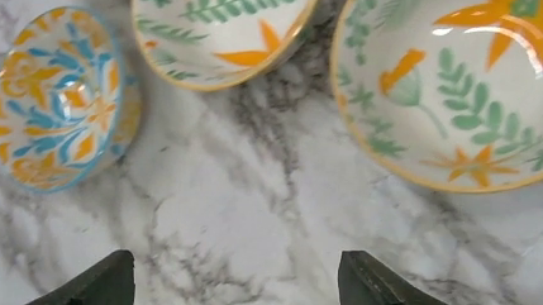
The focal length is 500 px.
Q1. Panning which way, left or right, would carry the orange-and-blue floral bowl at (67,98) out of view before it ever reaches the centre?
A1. Right

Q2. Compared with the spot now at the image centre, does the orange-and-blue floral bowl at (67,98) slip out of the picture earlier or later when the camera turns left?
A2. Later

